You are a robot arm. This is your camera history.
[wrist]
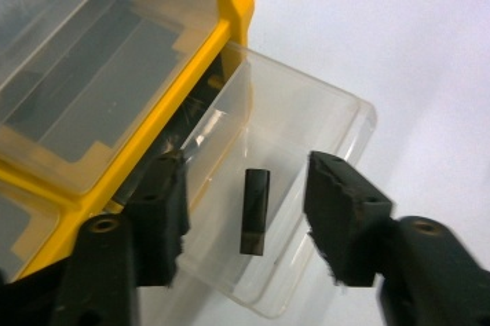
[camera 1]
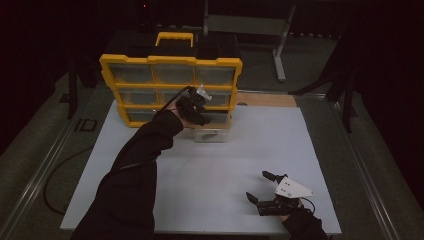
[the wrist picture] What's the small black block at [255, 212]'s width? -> ~0.016 m.
